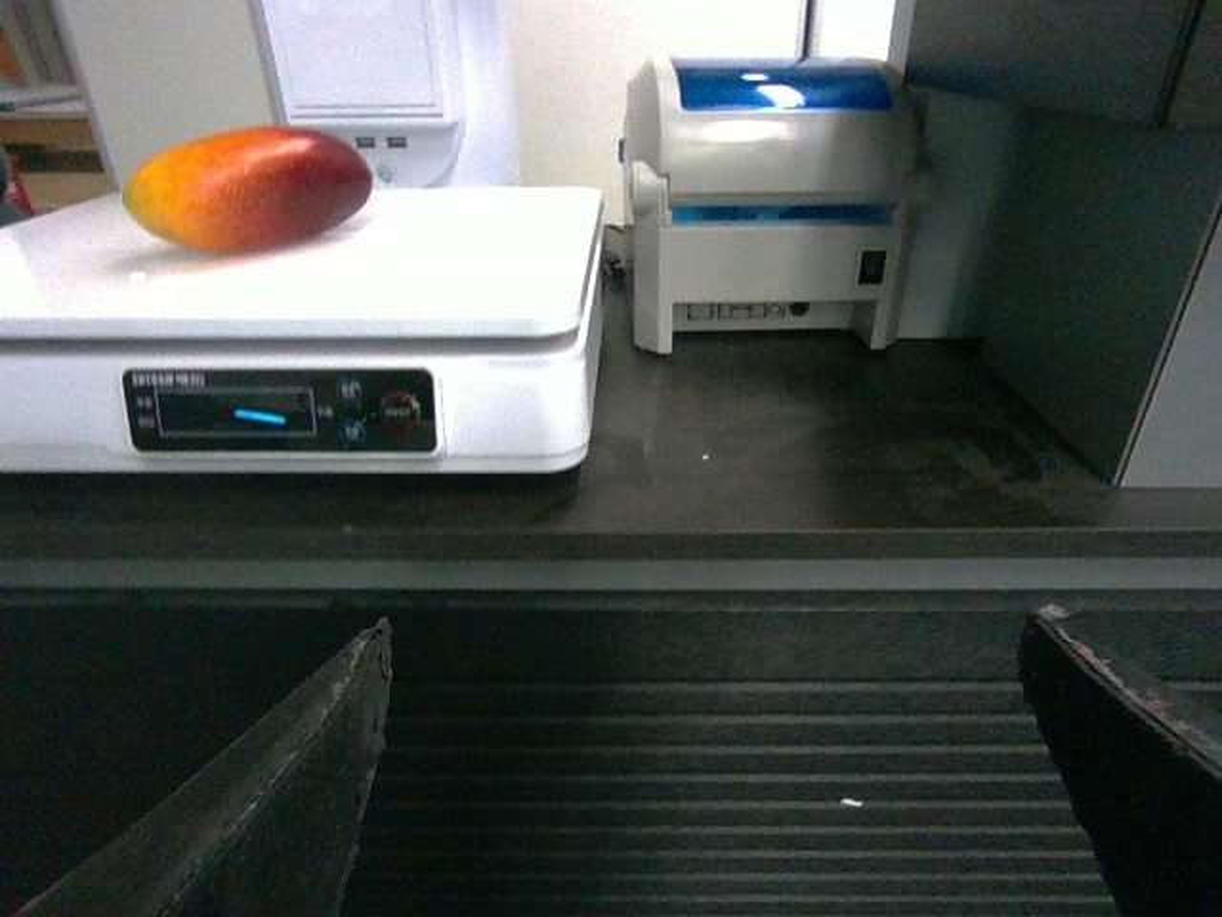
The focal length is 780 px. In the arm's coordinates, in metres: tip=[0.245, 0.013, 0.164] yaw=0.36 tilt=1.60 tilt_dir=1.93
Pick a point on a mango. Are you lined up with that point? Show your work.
Mango: pixel (251, 188)
Going straight down, the gripper lands: below the image
Error right in the image ≈ -0.195 m
Error up in the image ≈ 0.312 m
Image right, in the arm's axes = (cos(yaw), sin(yaw)) = (cos(0.36), sin(0.36)) = (0.936, 0.352)
Image up, in the arm's axes = (-sin(yaw), cos(yaw)) = (-0.352, 0.936)
Move = error right × image right + error up × image up = -0.195 × (0.936, 0.352) + 0.312 × (-0.352, 0.936) = (-0.292, 0.223) m
New position = tip + move = (0.245, 0.013) + (-0.292, 0.223) = (-0.047, 0.236) m
Length of the move = √((-0.292)² + 0.223²) = 0.367 m
Lined up (within 0.02 m)? 0.367 ≥ 0.02, so no
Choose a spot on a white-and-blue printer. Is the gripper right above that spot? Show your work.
White-and-blue printer: pixel (768, 201)
Going straight down, the gripper lands: below the image
Error right in the image ≈ 0.070 m
Error up in the image ≈ 0.404 m
Image right, in the arm's axes = (cos(yaw), sin(yaw)) = (cos(0.36), sin(0.36)) = (0.936, 0.352)
Image up, in the arm's axes = (-sin(yaw), cos(yaw)) = (-0.352, 0.936)
Move = error right × image right + error up × image up = 0.070 × (0.936, 0.352) + 0.404 × (-0.352, 0.936) = (-0.077, 0.403) m
New position = tip + move = (0.245, 0.013) + (-0.077, 0.403) = (0.168, 0.416) m
Length of the move = √((-0.077)² + 0.403²) = 0.410 m
Lined up (within 0.02 m)? 0.410 ≥ 0.02, so no
